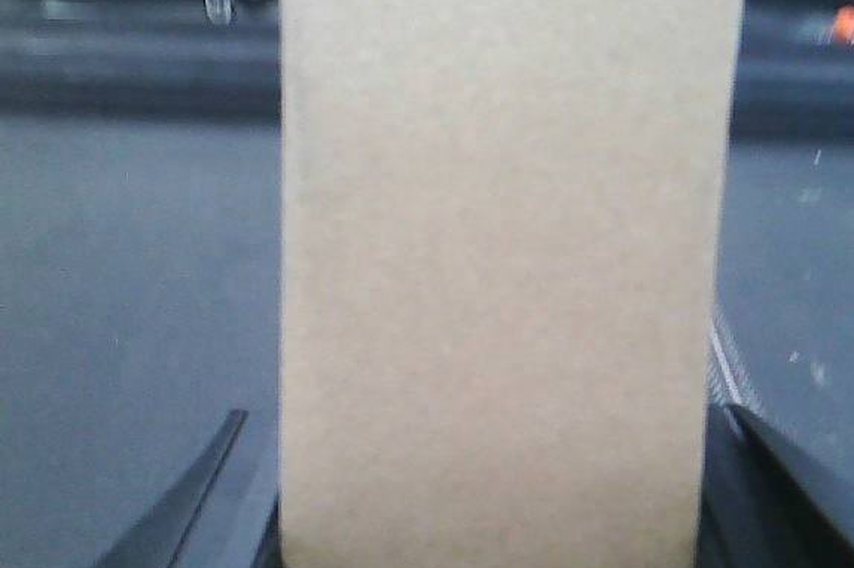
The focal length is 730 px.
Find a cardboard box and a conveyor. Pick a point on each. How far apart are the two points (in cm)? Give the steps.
Cardboard box: at (499, 281), depth ≈ 8.1 cm
Conveyor: at (136, 296), depth ≈ 58.4 cm
Difference across the image ≈ 27.2 cm
Depth difference = 58.4 − 8.1 = 50.3 cm
Distance = √(difference across the image² + depth difference²) = √(27.2² + 50.3²) = 57.2 cm
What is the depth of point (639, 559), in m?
0.085
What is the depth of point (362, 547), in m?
0.084
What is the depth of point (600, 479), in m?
0.084
